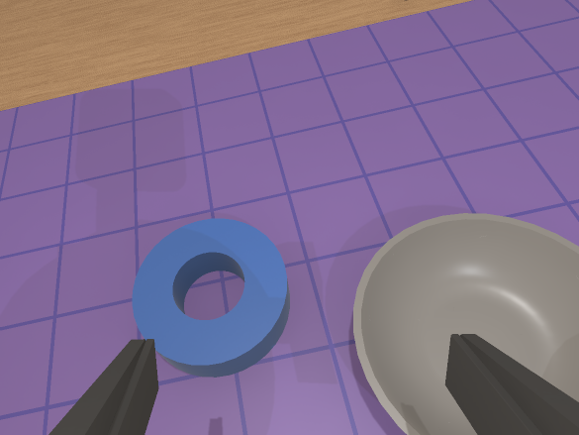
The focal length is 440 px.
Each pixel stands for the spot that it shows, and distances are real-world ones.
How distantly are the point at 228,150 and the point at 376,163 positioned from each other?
3.33 inches

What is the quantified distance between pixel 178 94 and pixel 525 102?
207mm

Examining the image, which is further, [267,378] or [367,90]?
[367,90]

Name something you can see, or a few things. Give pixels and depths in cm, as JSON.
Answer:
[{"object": "bowl", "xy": [511, 309], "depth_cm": 19.1}]

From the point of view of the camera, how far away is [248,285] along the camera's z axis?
18.7 centimetres

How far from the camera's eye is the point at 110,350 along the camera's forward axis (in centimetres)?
19.5

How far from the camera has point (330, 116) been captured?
265 mm

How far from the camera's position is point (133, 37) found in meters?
1.739

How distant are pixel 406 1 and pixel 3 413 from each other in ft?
6.100

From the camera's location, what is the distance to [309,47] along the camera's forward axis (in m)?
0.302

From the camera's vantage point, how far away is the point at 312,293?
0.670ft

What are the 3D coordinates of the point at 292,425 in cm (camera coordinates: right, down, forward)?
(0.1, 8.2, 17.5)

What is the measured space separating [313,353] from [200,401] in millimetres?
51

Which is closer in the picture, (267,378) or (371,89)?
(267,378)

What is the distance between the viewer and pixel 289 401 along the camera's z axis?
0.589 ft

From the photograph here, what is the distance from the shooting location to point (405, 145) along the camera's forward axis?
0.816ft

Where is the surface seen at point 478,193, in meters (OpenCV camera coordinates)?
(0.093, -0.012, 0.228)
